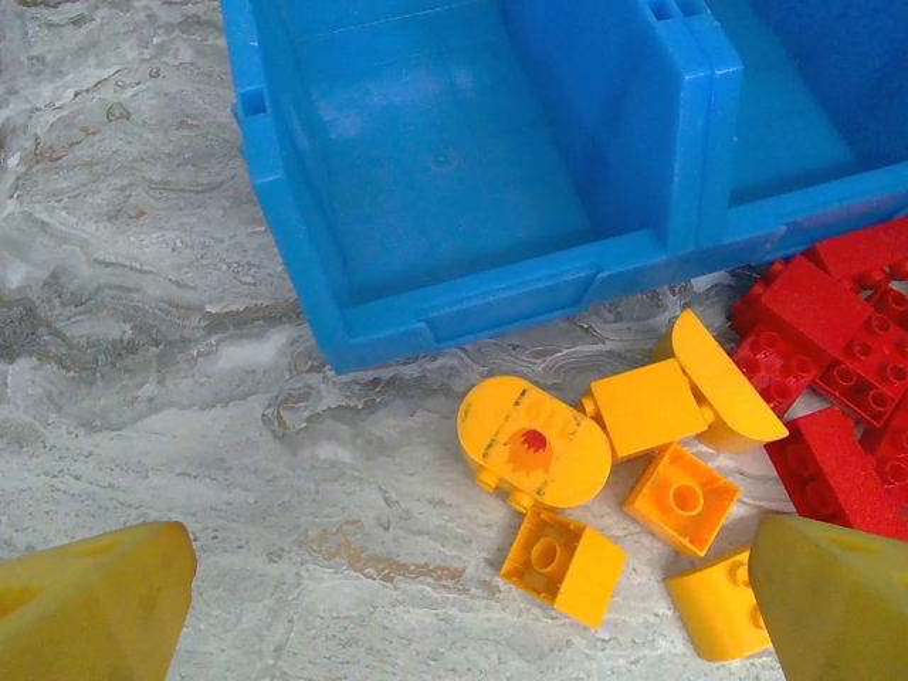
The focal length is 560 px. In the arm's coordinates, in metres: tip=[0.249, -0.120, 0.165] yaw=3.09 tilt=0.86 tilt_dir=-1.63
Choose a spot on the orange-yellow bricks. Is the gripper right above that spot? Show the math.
Orange-yellow bricks: pixel (646, 405)
Where the gripper would land: (468, 570)
Gap right in the image ≈ 0.072 m
Gap up in the image ≈ 0.061 m
Image right, in the arm's axes = (cos(yaw), sin(yaw)) = (cos(3.09), sin(3.09)) = (-0.999, 0.052)
Image up, in the arm's axes = (-sin(yaw), cos(yaw)) = (-0.052, -0.999)
Move = gap right × image right + gap up × image up = 0.072 × (-0.999, 0.052) + 0.061 × (-0.052, -0.999) = (-0.075, -0.057) m
Goal = tip + move = (0.249, -0.120) + (-0.075, -0.057) = (0.174, -0.177) m
Length of the move = √((-0.075)² + (-0.057)²) = 0.094 m
Lined up (within 0.02 m)? 0.094 ≥ 0.02, so no
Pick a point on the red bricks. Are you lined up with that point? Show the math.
Red bricks: pixel (837, 318)
Where the gripper would land: (468, 570)
Gap right in the image ≈ 0.158 m
Gap up in the image ≈ 0.097 m
Image right, in the arm's axes = (cos(yaw), sin(yaw)) = (cos(3.09), sin(3.09)) = (-0.999, 0.052)
Image up, in the arm's axes = (-sin(yaw), cos(yaw)) = (-0.052, -0.999)
Move = gap right × image right + gap up × image up = 0.158 × (-0.999, 0.052) + 0.097 × (-0.052, -0.999) = (-0.163, -0.089) m
Goal = tip + move = (0.249, -0.120) + (-0.163, -0.089) = (0.086, -0.209) m
Length of the move = √((-0.163)² + (-0.089)²) = 0.186 m
Lined up (within 0.02 m)? 0.186 ≥ 0.02, so no
